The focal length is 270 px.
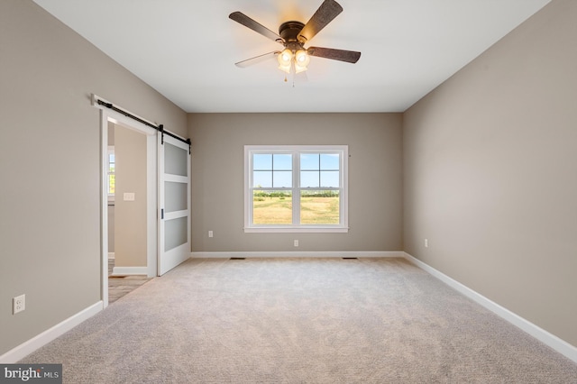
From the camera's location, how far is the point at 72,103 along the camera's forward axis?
2.45m

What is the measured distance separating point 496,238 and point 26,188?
4.16 meters

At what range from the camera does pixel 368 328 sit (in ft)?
7.89

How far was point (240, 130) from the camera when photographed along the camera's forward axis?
5109 millimetres

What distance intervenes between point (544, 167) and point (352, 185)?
3.05 metres

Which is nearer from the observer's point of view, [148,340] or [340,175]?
[148,340]

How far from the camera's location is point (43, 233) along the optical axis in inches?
85.9

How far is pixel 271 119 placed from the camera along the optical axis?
5.11 meters

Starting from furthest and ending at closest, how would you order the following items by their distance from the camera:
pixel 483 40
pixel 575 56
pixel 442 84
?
pixel 442 84, pixel 483 40, pixel 575 56

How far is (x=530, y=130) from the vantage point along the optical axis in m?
2.33

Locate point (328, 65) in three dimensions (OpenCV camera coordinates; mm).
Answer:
(470, -1485, 3186)

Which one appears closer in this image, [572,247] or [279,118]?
[572,247]

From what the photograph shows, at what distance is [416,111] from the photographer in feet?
14.8

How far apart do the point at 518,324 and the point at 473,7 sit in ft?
9.04

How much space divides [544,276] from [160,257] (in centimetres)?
435

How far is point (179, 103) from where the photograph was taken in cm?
455

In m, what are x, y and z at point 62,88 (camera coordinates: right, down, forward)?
(-1.96, -0.90, 2.36)

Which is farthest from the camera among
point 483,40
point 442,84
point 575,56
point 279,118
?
point 279,118

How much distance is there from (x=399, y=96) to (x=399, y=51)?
147cm

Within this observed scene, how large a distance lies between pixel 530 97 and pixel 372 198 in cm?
298

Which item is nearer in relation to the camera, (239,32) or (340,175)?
(239,32)

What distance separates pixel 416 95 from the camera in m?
4.19

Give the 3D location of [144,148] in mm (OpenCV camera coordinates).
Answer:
(-2185, -664, 4129)
